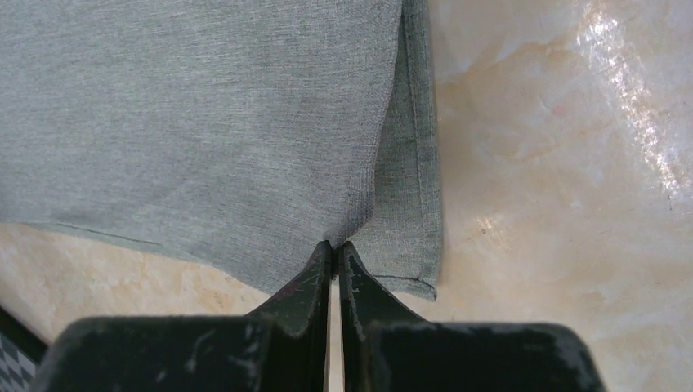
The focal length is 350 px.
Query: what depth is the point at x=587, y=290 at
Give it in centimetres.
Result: 15.5
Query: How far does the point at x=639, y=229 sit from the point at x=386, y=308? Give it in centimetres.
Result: 12.2
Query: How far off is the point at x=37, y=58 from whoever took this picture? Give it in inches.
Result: 9.8
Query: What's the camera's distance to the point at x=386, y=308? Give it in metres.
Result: 0.080
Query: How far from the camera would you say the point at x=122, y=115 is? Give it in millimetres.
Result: 233
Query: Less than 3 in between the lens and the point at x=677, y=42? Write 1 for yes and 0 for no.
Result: 0
